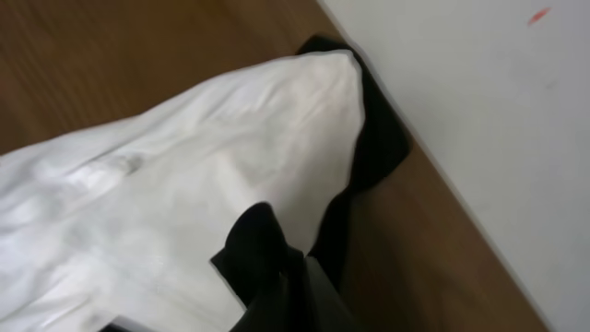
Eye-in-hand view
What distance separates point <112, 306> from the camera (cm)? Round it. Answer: approximately 19 cm
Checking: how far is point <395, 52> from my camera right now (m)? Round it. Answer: approximately 0.35 m
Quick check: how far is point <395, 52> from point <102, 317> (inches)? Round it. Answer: approximately 15 in
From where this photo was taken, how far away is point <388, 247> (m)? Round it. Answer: approximately 0.31 m
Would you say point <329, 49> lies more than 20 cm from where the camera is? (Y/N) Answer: Y
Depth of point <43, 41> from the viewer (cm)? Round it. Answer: approximately 26 cm
